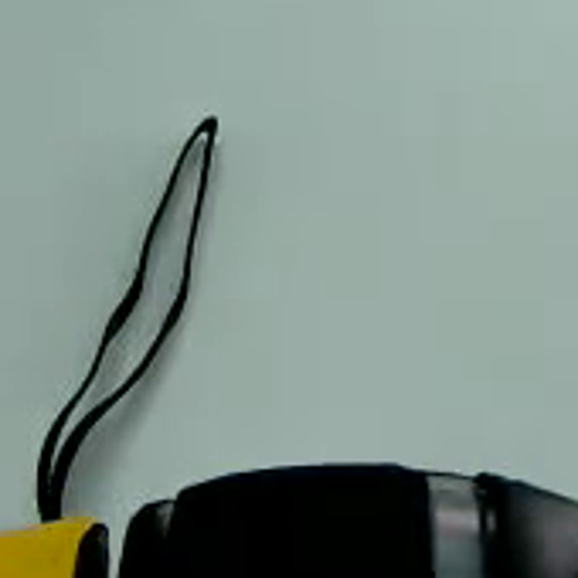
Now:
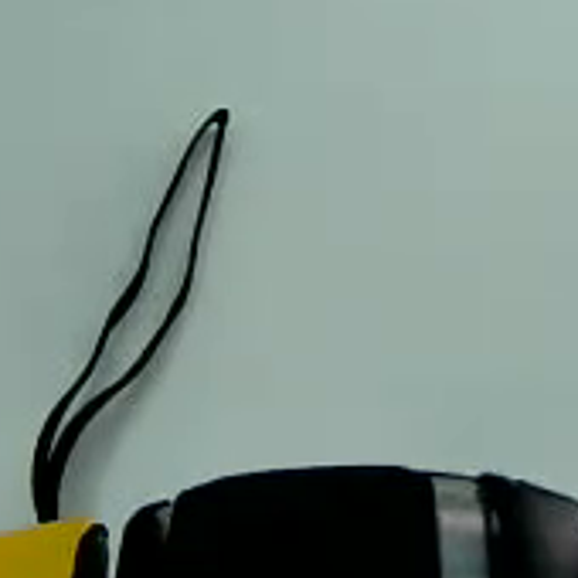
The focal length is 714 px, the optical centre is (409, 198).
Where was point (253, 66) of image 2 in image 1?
[237, 75]
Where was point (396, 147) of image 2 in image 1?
[383, 147]
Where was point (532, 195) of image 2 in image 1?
[524, 186]
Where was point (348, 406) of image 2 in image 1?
[341, 410]
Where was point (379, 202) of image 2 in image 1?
[367, 202]
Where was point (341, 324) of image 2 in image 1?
[332, 328]
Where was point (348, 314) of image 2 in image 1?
[339, 317]
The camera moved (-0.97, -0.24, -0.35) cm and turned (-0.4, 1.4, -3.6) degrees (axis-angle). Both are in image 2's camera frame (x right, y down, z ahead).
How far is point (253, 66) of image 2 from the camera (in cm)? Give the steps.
In image 1: (237, 75)
Lens distortion: small
Corrected for the turn = (237, 75) rotated by (0.4, -1.4, 3.6) degrees = (227, 58)
Disparity in x = 227 - 253 = -26 px
Pixels from centre = 227 - 409 = -182 px
Depth = (focal length * move right - pixels from centre * move ahead) / disparity = (714 * (-0.97) - (-182) * (-0.35)) / (-26) = (-692.58 - 63.7) / (-26) = -756.28 / (-26) = 29.1 cm
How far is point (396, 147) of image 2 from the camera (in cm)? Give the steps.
In image 1: (383, 147)
Lens distortion: small
Corrected for the turn = (383, 147) rotated by (0.4, -1.4, 3.6) degrees = (369, 140)
Disparity in x = 369 - 396 = -27 px
Pixels from centre = 369 - 409 = -40 px
Depth = (focal length * move right - pixels from centre * move ahead) / disparity = (714 * (-0.97) - (-40) * (-0.35)) / (-27) = (-692.58 - 14) / (-27) = -706.58 / (-27) = 26.2 cm
